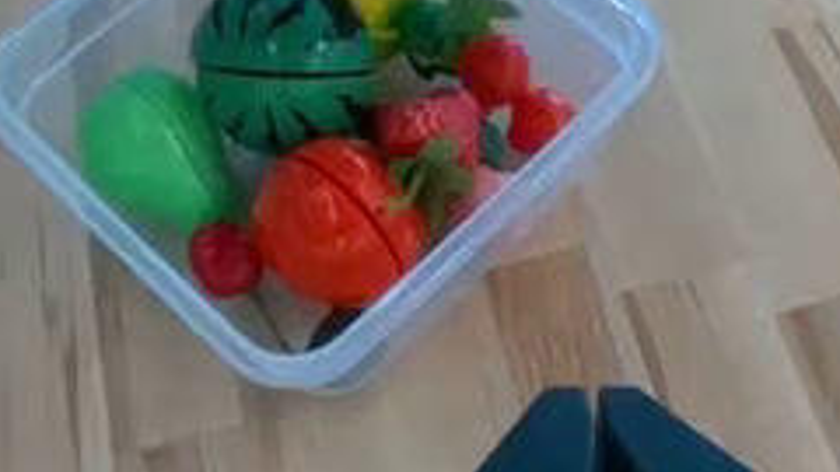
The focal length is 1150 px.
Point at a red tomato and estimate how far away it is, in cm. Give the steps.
Position in the image: (337, 236)
Endpoints: (283, 162), (386, 286)
Size in pixels = √((386 - 283)² + (286 - 162)²) = 161 px
Actual size ≈ 5.0 cm
Distance = focal length · actual size / size in pixels = 1150 · 5.0 / 161 = 35.7 cm
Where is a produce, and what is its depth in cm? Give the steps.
Position in the image: (148, 148)
Endpoints: (113, 84), (191, 229)
Size in pixels = √((191 - 113)² + (229 - 84)²) = 165 px
Actual size ≈ 5.6 cm
Distance = focal length · actual size / size in pixels = 1150 · 5.6 / 165 = 39.0 cm
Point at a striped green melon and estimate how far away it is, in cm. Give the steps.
Position in the image: (288, 68)
Endpoints: (197, 83), (365, 35)
Size in pixels = √((365 - 197)² + (83 - 35)²) = 175 px
Actual size ≈ 5.9 cm
Distance = focal length · actual size / size in pixels = 1150 · 5.9 / 175 = 38.8 cm
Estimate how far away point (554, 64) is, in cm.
43.2
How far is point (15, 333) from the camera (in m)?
0.39
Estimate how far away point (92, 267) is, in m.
0.40
